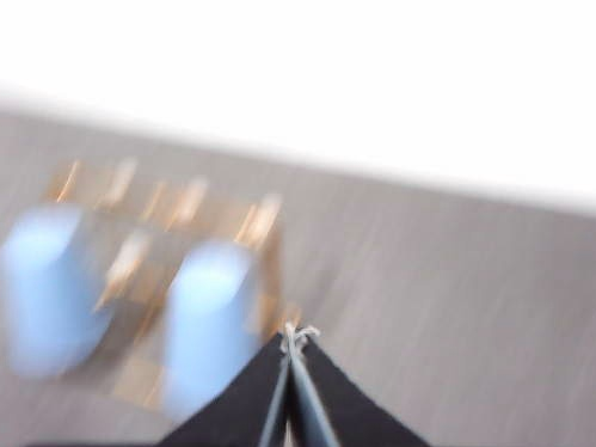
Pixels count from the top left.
What's the extra depth of the surface at (x=461, y=232) beyond the surface at (x=330, y=402)?
62.3 centimetres
farther from camera: the surface at (x=11, y=236) or the surface at (x=526, y=353)?
the surface at (x=11, y=236)
How much is the distance from the surface at (x=257, y=77) to the surface at (x=461, y=232)?
40.1 centimetres
I want the depth gap: how far behind the surface at (x=25, y=301) is the surface at (x=257, y=77)?
40.6 centimetres
Judge whether the surface at (x=283, y=185) lies more than 60 centimetres away from the camera. Return a boolean.
true
